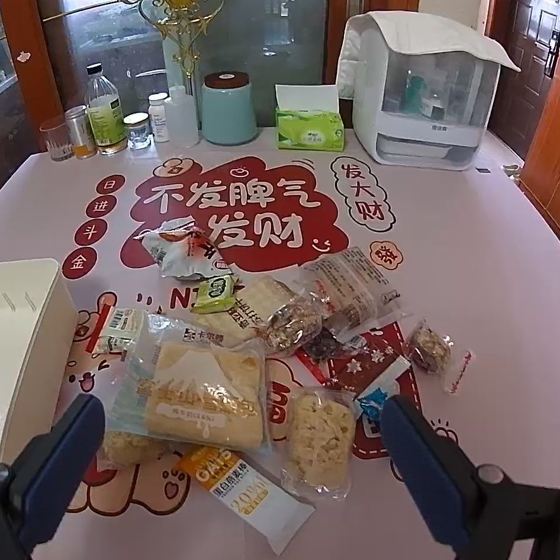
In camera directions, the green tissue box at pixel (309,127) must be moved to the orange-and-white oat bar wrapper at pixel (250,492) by 11.8 centimetres to the left, 48.1 centimetres down and 34.1 centimetres back.
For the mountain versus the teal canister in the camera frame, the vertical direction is down.
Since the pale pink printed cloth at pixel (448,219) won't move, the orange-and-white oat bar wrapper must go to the right in the image to meet it.
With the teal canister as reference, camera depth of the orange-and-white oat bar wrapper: closer.
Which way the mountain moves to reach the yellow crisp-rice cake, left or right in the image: right.
